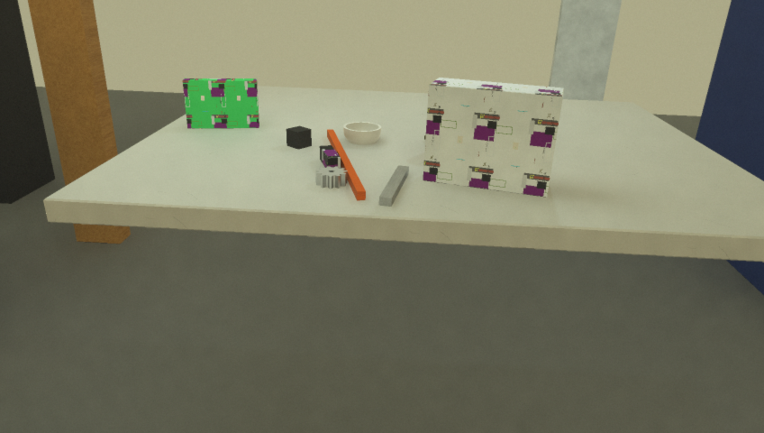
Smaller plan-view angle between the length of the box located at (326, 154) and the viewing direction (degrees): 17 degrees
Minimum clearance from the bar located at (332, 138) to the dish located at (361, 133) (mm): 13 mm
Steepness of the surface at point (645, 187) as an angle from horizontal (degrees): 0 degrees
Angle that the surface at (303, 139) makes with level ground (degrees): 90 degrees
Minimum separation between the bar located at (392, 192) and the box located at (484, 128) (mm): 22 mm
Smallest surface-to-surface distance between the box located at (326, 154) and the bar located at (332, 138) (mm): 4 mm
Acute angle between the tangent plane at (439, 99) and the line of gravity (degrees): 0 degrees
